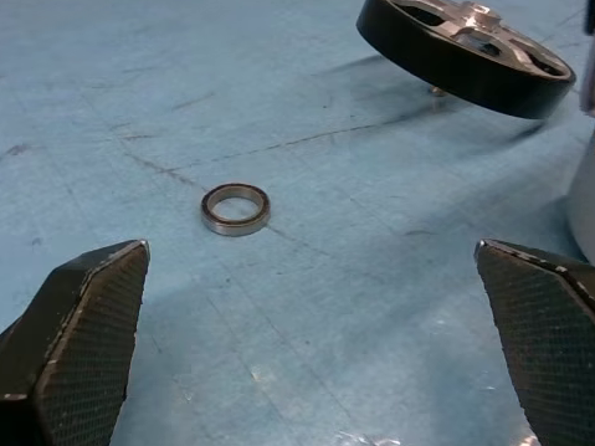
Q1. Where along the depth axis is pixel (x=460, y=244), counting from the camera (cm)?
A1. 13.9 centimeters.

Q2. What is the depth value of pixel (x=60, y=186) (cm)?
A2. 15.1 centimeters.

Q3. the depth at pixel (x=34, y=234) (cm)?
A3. 13.5 centimeters.

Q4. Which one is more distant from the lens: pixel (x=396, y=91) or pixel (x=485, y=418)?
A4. Pixel (x=396, y=91).

